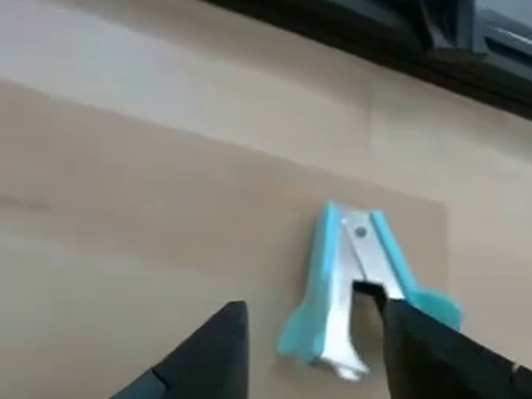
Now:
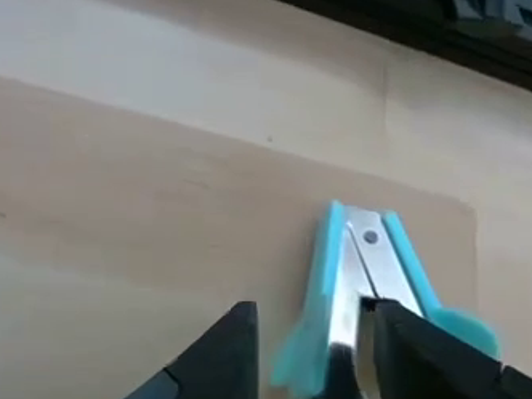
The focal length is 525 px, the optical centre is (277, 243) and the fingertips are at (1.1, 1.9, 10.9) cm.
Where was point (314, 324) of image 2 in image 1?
[316, 302]
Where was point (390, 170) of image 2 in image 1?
[374, 175]
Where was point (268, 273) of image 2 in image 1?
[272, 257]
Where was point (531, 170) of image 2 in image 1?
[497, 177]
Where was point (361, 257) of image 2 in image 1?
[353, 248]
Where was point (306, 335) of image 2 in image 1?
[309, 311]
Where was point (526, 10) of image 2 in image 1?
[492, 41]
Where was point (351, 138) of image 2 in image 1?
[341, 147]
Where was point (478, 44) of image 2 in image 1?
[450, 68]
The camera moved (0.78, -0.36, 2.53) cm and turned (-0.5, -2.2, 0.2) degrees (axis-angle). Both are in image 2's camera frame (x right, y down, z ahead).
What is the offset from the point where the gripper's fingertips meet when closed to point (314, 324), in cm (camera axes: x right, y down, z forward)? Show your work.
Same point in image 1: (316, 302)
Lens distortion: small
Without the rotation = (316, 302) rotated by (0.5, 2.2, -0.2) degrees = (336, 297)
Shift in y = 297 - 324 = -27 px
Pixels from centre = 297 - 243 = 54 px
Depth = (focal length * move down - pixels from centre * move ahead) / shift = (525 * (-0.36) - 54 * 2.53) / (-27) = (-189 - 136.62) / (-27) = -325.62 / (-27) = 12.1 cm
Right of the camera = (x - centre x) * depth / focal length = (314 - 277) * 12.1 / 525 = 0.9 cm
Down from the camera = (y - centre y) * depth / focal length = (324 - 243) * 12.1 / 525 = 1.9 cm
Offset = (right, down, depth) - fingertips = (0.9, 1.9, 12.1) - (1.1, 1.9, 10.9) = (-0.2, 0.0, 1.2) cm
Between the fingers? maybe
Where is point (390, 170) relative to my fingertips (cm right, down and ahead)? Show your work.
Same point in image 1: (374, 175)
Lens distortion: small
Without the rotation = (374, 175) rotated by (0.5, 2.2, -0.2) degrees = (395, 169)
Shift in x = 395 - 390 = 5 px, too small to triangulate
Estimated depth ≈ 16.2 cm
Right of the camera = (x - centre x) * depth / focal length = (390 - 277) * 16.2 / 525 = 3.5 cm
Down from the camera = (y - centre y) * depth / focal length = (170 - 243) * 16.2 / 525 = -2.3 cm
Offset = (right, down, depth) - fingertips = (3.5, -2.3, 16.2) - (1.1, 1.9, 10.9) = (2.4, -4.2, 5.3) cm
Between the fingers? no
